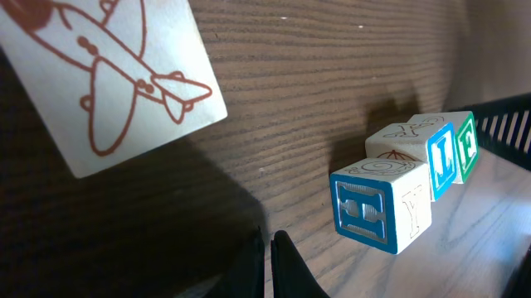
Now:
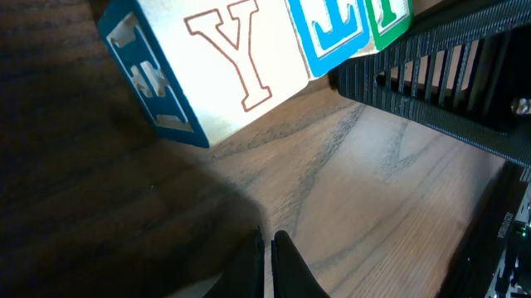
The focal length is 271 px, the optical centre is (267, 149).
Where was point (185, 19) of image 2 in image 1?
[402, 196]
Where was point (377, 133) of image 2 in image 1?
[436, 224]
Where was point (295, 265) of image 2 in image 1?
on the gripper
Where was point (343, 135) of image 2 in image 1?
hidden
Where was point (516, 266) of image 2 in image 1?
out of view
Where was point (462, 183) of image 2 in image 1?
[492, 263]
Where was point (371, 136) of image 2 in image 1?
hidden
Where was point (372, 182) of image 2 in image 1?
[430, 261]
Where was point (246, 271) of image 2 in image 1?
on the gripper
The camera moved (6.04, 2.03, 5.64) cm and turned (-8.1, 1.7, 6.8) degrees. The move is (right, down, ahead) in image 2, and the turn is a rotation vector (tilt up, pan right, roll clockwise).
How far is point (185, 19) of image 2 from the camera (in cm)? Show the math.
Same point in image 1: (402, 196)
Lens distortion: small
Corrected for the turn = (402, 196) rotated by (8.1, -1.7, -6.8) degrees = (393, 142)
Parallax in x = 393 − 185 = 208 px
Pixels from centre = 393 − 267 = 126 px
Depth = (focal length × move right − pixels from centre × move ahead) ÷ parallax = (271 × 6.04 − 126 × 5.64) ÷ 208 = (1636.84 − 710.64) ÷ 208 = 926.2 ÷ 208 = 4.5 cm
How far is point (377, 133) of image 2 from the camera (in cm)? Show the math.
Same point in image 1: (436, 224)
Lens distortion: small
Corrected for the turn = (436, 224) rotated by (8.1, -1.7, -6.8) degrees = (426, 164)
Parallax in x = 426 − 377 = 49 px
Pixels from centre = 426 − 267 = 159 px
Depth = (focal length × move right − pixels from centre × move ahead) ÷ parallax = (271 × 6.04 − 159 × 5.64) ÷ 49 = (1636.84 − 896.76) ÷ 49 = 740.08 ÷ 49 = 15.1 cm
